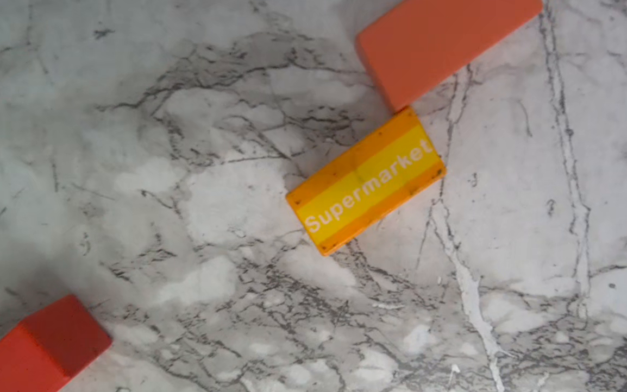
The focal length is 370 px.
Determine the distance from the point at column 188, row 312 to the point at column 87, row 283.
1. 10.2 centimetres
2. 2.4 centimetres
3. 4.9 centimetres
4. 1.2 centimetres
3. 4.9 centimetres

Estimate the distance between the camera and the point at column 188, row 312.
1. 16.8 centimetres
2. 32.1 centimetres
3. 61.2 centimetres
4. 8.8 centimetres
1. 16.8 centimetres

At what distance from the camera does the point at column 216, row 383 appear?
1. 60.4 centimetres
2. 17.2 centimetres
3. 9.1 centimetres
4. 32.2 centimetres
2. 17.2 centimetres

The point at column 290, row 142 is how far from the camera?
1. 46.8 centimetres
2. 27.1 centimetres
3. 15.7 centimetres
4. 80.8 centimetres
3. 15.7 centimetres

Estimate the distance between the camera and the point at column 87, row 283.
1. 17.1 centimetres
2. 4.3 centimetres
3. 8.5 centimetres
1. 17.1 centimetres

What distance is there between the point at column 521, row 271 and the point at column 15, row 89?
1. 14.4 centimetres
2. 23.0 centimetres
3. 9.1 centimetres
2. 23.0 centimetres

